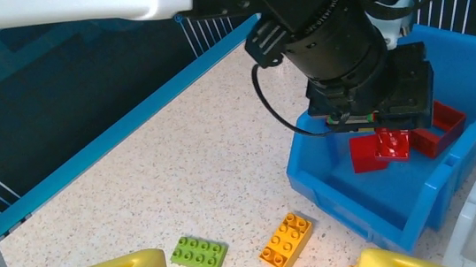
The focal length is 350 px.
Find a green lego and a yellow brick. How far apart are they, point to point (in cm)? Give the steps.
Green lego: at (198, 254), depth: about 40.8 cm
Yellow brick: at (288, 240), depth: about 37.9 cm
Difference across the image: about 10.7 cm
Depth difference = 40.8 - 37.9 = 2.9 cm
Total distance = sqrt(difference across the image^2 + depth difference^2) = sqrt(10.7^2 + 2.9^2) = 11.1 cm
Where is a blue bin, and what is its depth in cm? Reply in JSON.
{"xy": [389, 205], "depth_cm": 39.1}
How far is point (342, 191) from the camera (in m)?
0.420
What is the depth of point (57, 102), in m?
0.583
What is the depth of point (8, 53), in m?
0.510
